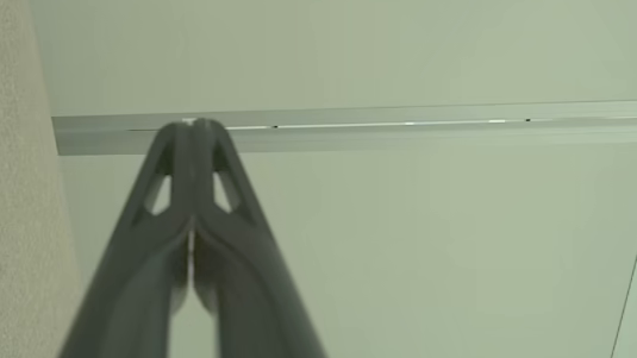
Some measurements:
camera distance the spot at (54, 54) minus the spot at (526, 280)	-11.8 inches
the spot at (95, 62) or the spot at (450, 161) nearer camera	the spot at (95, 62)
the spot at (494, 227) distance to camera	40.7 inches
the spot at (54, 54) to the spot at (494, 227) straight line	29.4 inches
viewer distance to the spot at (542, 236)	40.9 inches
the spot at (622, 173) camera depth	39.2 inches
